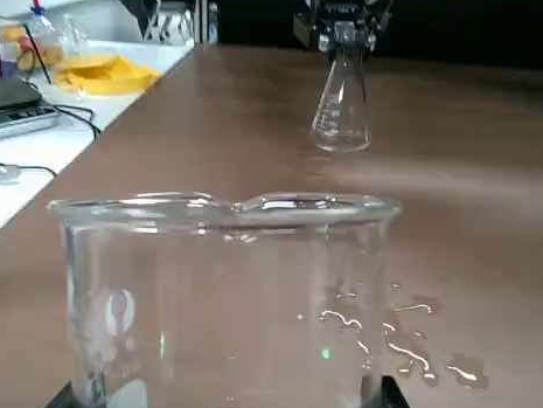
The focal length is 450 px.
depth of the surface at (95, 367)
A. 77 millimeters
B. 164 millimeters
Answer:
B.
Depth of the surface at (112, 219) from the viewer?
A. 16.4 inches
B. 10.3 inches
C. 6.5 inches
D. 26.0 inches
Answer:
C.
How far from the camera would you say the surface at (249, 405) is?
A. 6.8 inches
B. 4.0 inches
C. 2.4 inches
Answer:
A.
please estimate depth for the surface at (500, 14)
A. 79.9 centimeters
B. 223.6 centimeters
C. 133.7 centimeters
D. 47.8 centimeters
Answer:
C.
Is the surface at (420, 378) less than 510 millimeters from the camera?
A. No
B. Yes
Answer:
B.
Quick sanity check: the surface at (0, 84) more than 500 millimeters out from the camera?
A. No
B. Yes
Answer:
B.
